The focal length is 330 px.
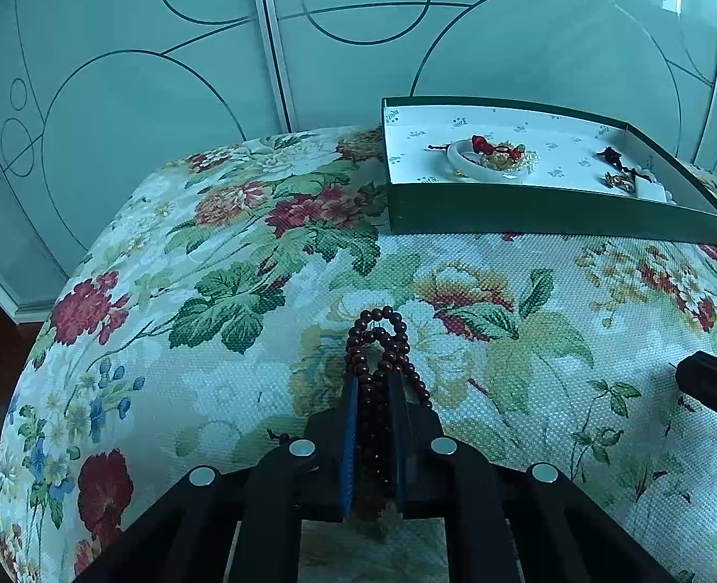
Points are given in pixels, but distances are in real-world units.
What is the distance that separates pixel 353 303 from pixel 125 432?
14.5cm

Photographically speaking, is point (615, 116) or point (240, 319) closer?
point (240, 319)

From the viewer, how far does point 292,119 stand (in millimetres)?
388

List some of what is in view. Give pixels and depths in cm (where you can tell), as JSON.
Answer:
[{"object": "dark red bead strand", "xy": [381, 341]}, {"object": "white bangle", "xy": [475, 167]}, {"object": "green tray", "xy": [529, 212], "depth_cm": 17.7}]

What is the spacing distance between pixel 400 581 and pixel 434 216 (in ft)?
0.601

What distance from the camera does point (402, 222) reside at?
19.2cm

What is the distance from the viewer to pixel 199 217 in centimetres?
25.4

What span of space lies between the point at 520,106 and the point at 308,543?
0.423 m

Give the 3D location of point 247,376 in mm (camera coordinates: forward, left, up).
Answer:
(145, 53, -40)

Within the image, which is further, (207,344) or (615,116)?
(615,116)

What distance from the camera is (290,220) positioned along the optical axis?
0.742 feet

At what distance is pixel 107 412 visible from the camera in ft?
0.452

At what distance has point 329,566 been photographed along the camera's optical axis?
87mm

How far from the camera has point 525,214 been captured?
179mm

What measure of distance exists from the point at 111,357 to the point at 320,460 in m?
0.177

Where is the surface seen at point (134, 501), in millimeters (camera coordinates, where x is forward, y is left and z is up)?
(104, 109, -98)

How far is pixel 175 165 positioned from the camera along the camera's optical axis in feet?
1.156

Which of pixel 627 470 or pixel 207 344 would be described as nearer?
pixel 627 470
